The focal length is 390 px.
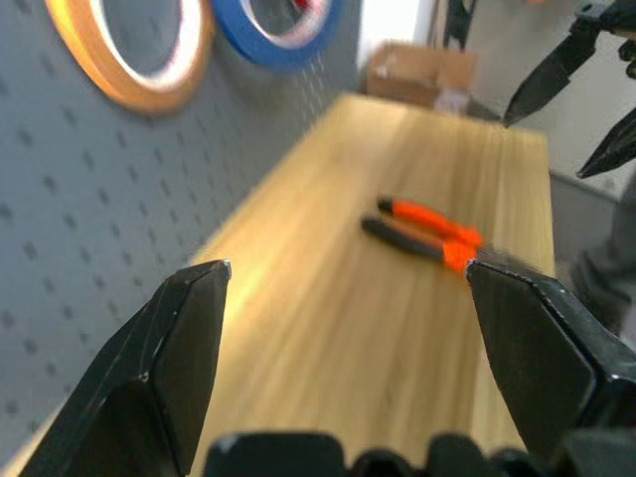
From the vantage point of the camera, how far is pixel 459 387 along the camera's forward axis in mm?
260

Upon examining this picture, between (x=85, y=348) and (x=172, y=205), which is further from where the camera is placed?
(x=172, y=205)

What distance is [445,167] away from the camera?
45.2 cm

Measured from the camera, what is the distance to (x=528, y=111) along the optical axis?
28.1cm

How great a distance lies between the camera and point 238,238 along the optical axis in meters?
0.352

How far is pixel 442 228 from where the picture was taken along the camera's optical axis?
0.355m

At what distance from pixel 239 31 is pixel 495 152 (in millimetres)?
350

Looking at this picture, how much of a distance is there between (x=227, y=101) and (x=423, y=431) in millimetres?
273

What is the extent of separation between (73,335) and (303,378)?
14.4cm

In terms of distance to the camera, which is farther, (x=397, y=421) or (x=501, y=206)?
(x=501, y=206)

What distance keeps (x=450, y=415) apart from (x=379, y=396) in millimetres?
46

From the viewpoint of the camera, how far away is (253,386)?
0.256 m

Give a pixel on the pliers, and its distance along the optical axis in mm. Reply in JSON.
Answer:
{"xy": [458, 253], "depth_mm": 330}

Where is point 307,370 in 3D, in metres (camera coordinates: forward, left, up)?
(0.265, 0.006, -0.088)

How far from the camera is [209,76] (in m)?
0.276

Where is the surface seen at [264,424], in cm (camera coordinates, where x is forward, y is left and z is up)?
(23.9, 3.2, -11.3)

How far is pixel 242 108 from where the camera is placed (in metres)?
0.332

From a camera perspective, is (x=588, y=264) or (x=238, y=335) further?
(x=588, y=264)
